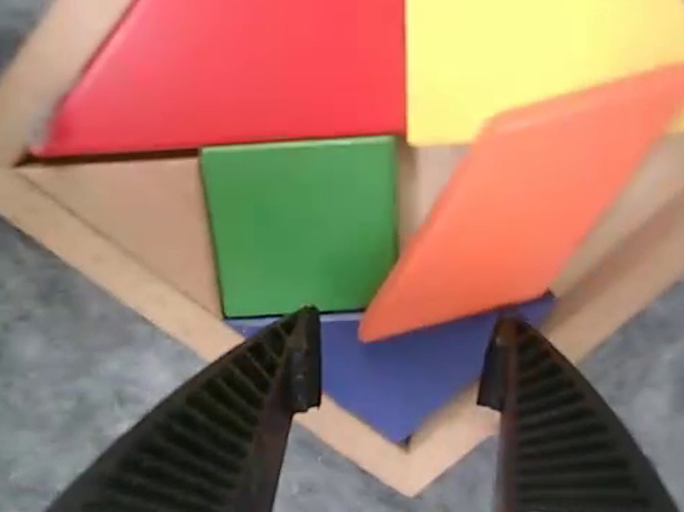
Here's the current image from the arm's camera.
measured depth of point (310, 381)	117 millimetres
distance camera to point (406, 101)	113 millimetres
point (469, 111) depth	114 millimetres
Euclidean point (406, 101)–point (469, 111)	11 millimetres
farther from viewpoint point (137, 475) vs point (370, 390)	point (370, 390)
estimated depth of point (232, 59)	111 millimetres
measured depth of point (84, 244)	127 millimetres
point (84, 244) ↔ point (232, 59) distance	47 millimetres
